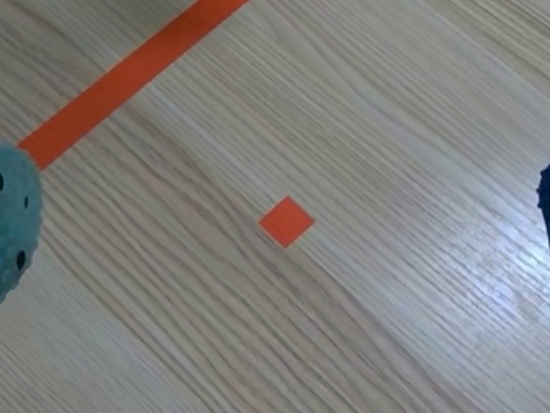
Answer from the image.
(1) How far does point column 51, row 108 lie from the point of view of this shot? Roughly is fine.
Solution: 340 millimeters
(2) Say the depth of point column 98, row 410. Roughly is fine.
Solution: 292 millimeters
(3) What's the range from the camera to point column 324, row 88? Roughly is fine.
Solution: 338 millimeters
(4) What's the distance from my viewpoint to point column 65, row 353? Roughly is fine.
Solution: 301 millimeters
(5) Are the camera and point column 389, row 221 separated by more than 400 millimeters?
Solution: no
(6) What depth would a depth sensor at the camera report for point column 318, row 70? Roughly is fine.
Solution: 342 millimeters
